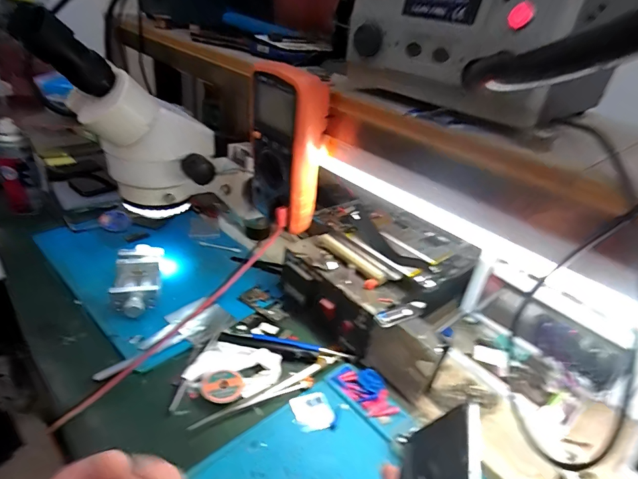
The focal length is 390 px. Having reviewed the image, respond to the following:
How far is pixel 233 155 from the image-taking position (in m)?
0.608

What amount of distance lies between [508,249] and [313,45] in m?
0.390

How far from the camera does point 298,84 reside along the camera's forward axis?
1.239 feet

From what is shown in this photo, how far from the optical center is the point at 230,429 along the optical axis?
392 mm

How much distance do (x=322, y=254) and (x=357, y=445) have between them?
21.6cm

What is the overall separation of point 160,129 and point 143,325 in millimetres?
242

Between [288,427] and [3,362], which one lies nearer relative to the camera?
[288,427]

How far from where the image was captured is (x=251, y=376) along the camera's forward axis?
0.444 metres

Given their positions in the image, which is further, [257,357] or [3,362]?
[3,362]

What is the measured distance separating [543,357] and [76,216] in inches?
29.92

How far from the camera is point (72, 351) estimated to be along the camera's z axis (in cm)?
45.8

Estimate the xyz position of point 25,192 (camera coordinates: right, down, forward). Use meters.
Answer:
(-0.501, -0.080, 0.668)

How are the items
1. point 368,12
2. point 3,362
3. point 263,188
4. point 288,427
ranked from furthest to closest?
point 3,362, point 263,188, point 288,427, point 368,12

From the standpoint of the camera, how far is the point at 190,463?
36.2 centimetres

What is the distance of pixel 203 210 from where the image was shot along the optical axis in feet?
2.510

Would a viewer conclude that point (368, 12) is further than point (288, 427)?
No

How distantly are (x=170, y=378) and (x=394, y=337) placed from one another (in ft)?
0.827

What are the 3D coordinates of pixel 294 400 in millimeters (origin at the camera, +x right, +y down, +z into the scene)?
(-27, 176, 427)

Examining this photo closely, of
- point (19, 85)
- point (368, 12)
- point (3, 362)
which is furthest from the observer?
point (3, 362)

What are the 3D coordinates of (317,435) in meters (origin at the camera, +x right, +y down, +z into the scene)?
(-0.001, 0.199, 0.398)

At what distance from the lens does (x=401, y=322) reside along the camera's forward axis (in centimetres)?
42.8

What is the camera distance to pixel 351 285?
479 mm

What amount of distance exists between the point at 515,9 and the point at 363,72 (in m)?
0.146
